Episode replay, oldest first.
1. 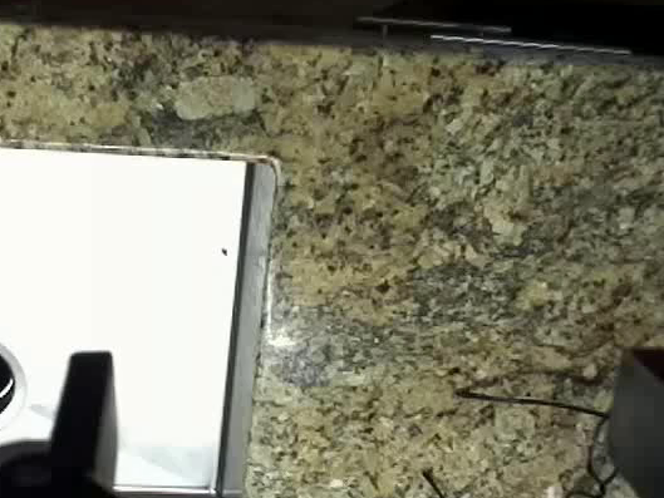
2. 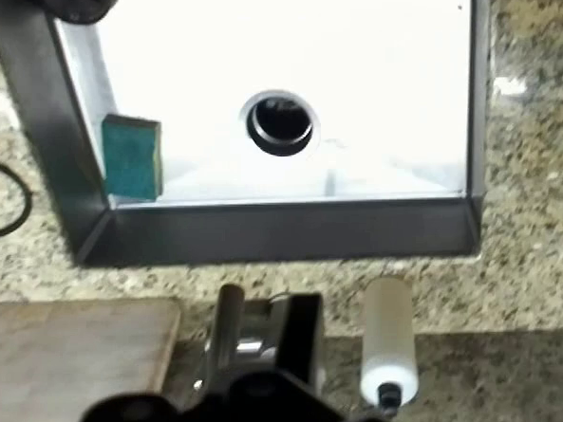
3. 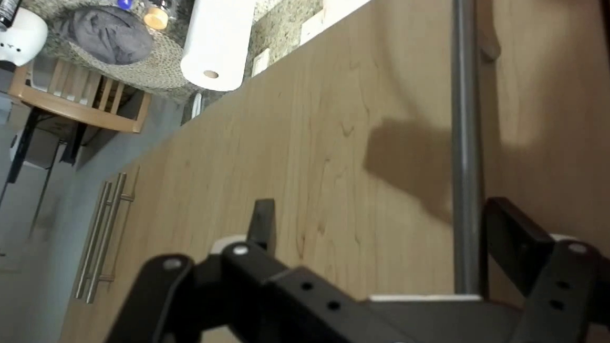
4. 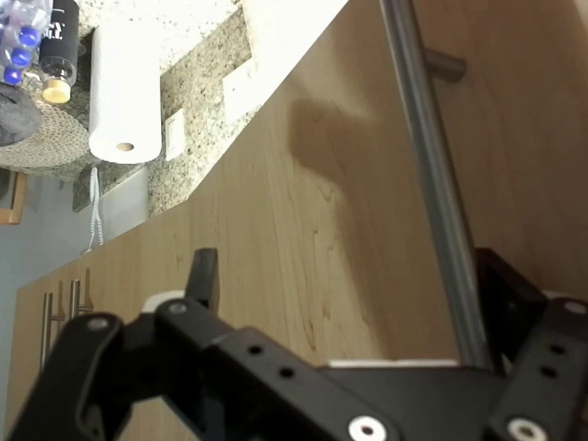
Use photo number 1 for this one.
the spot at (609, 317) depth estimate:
82.8 centimetres
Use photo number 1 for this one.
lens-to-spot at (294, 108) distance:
70.9 centimetres
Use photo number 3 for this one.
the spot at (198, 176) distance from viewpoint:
44.7 centimetres
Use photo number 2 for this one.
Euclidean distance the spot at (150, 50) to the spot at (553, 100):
51.7 centimetres
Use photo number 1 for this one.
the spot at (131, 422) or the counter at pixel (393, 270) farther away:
the spot at (131, 422)
